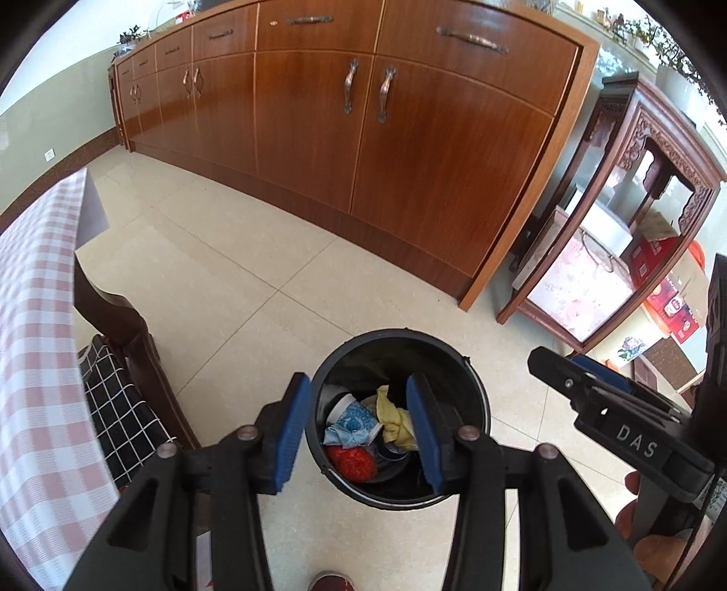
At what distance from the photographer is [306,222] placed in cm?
87.7

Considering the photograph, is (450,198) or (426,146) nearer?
(426,146)

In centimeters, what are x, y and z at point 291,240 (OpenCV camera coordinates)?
(-19.6, -21.1, 81.5)

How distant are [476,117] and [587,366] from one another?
47.9 centimetres

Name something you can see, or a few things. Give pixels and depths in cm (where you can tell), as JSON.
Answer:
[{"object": "brown wooden cabinet", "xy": [369, 136], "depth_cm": 55.0}, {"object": "pink checked tablecloth", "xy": [31, 363]}]

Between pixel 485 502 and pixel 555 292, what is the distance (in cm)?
73.9

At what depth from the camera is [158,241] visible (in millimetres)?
760

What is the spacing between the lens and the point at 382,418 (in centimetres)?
44.7

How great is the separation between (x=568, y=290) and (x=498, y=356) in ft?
0.86

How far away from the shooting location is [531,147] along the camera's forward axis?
1.234 feet

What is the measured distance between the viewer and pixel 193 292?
26.01 inches

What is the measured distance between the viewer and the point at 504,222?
0.52 meters

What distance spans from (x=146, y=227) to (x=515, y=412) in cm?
132.5

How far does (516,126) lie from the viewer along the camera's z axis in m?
0.36

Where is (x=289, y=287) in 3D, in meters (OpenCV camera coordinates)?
(-0.171, -0.059, 0.711)

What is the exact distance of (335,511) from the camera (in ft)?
1.37

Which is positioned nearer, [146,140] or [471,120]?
[471,120]

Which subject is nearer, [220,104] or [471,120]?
[471,120]
